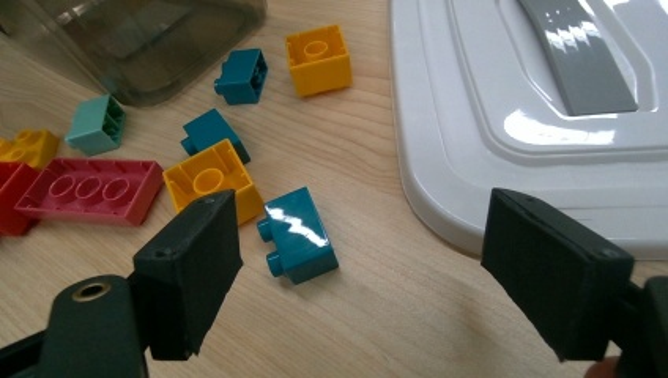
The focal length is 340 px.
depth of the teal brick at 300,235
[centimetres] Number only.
12.8
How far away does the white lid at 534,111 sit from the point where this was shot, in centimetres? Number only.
15.2
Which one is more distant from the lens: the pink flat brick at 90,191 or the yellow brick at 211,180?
pink flat brick
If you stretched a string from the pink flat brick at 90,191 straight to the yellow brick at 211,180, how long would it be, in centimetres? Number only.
7.3
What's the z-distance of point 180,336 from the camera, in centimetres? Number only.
6.6
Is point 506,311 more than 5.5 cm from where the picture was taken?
Yes
